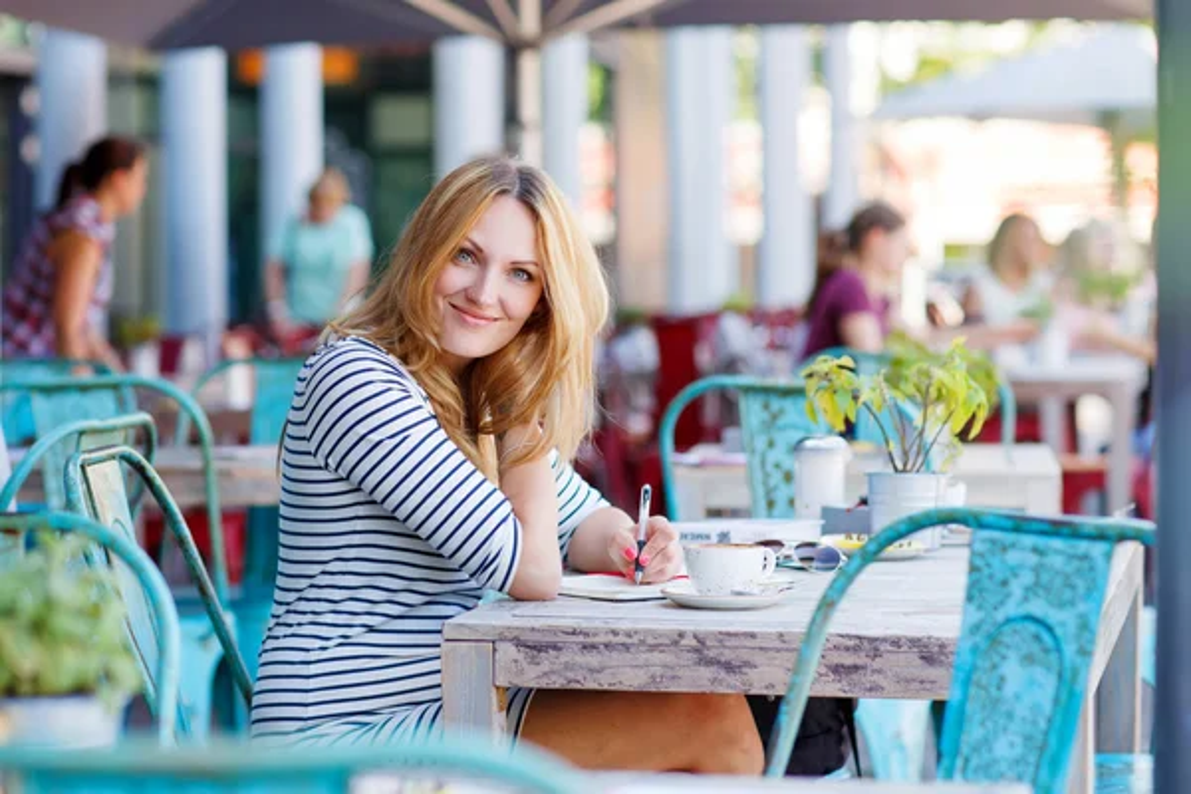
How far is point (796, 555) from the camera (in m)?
2.703
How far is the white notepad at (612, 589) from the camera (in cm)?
246.7
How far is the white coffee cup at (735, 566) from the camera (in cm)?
235.7
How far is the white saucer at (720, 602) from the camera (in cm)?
229.5
